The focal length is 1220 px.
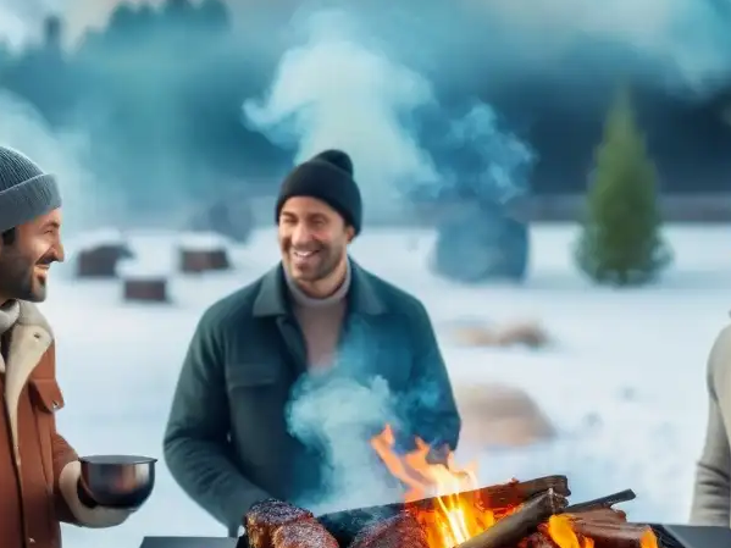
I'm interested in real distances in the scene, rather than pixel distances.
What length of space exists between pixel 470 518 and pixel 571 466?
13.4 feet

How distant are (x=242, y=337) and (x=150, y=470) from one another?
2.75 ft

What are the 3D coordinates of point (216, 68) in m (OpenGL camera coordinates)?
(-0.85, 1.17, -6.92)

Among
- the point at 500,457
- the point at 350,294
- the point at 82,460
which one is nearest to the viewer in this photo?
the point at 82,460

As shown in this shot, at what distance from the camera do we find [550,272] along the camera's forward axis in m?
7.36

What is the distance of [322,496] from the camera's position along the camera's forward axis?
2931 millimetres

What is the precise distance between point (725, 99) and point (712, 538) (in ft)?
16.6

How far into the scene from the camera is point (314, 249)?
2851 mm

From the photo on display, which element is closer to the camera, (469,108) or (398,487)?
(398,487)

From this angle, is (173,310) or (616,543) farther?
(173,310)

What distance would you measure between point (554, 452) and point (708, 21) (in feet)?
8.72

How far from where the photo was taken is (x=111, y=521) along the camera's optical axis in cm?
213

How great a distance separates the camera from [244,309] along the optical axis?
2918 millimetres

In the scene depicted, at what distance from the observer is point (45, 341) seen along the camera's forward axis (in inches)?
83.5

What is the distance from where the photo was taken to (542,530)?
2254 mm

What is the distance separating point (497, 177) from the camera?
723cm

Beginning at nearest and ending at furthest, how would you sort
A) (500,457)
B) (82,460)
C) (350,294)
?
1. (82,460)
2. (350,294)
3. (500,457)

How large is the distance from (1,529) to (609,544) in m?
1.09

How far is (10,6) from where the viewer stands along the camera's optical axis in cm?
688

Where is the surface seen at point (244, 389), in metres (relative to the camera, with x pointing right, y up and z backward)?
(-0.28, -0.27, -2.87)

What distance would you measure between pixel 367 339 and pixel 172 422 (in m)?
0.50

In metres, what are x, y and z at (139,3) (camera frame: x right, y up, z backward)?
(-1.29, 1.55, -6.95)

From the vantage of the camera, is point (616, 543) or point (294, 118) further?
point (294, 118)
